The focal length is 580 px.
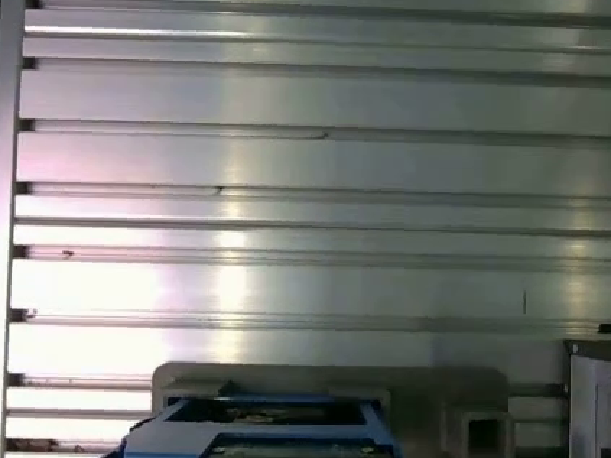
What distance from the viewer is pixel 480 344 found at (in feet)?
1.15

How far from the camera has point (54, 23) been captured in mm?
386

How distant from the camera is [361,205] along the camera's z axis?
366 millimetres

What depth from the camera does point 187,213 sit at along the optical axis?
368mm

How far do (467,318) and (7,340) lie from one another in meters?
0.29

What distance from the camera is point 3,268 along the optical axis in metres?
0.36

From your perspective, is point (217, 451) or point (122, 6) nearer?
point (217, 451)

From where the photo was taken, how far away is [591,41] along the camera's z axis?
0.38 m

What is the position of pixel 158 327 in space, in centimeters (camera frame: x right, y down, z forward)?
(-9.2, 6.2, 35.9)

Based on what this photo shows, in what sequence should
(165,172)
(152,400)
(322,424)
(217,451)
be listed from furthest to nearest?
(165,172) > (152,400) > (322,424) > (217,451)

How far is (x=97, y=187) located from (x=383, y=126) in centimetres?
18.6

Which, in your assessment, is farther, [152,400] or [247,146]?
[247,146]

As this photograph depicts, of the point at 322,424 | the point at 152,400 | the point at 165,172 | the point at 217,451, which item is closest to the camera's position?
the point at 217,451

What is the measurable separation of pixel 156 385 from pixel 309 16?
0.25 metres

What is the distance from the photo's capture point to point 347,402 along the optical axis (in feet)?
1.01

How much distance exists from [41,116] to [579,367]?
0.37m

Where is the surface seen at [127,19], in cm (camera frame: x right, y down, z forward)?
(-11.4, -13.4, 38.5)

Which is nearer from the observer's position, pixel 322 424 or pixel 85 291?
pixel 322 424

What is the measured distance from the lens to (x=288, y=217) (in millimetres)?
366

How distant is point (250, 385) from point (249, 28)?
0.23m

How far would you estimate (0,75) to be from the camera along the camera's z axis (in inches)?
14.94

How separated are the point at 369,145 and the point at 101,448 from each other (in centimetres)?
25.4

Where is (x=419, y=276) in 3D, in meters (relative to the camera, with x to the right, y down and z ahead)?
(0.072, 0.030, 0.359)
